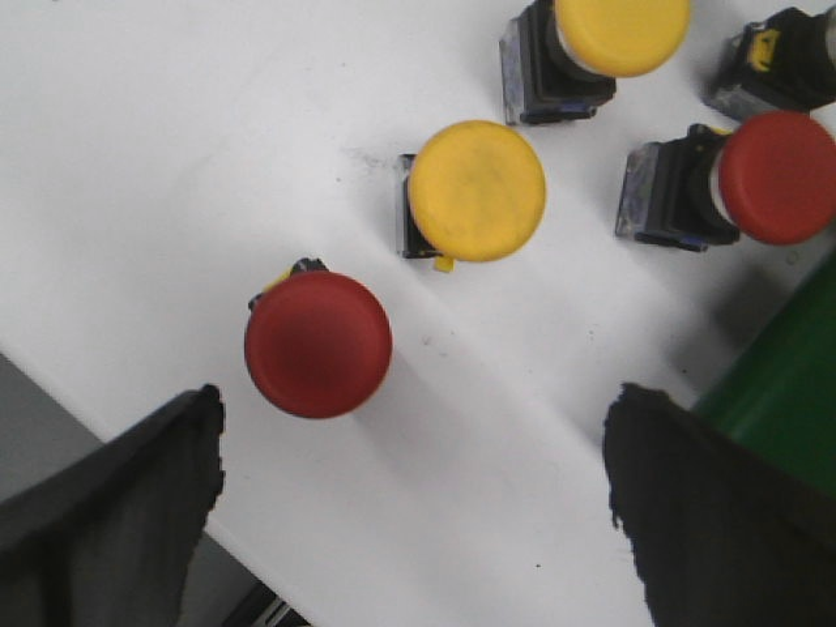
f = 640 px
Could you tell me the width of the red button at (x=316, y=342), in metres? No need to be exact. approximately 0.04 m
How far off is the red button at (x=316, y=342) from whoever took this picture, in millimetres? approximately 166 mm
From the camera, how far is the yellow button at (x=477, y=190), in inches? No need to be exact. approximately 7 in
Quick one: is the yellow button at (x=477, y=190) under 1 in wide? no
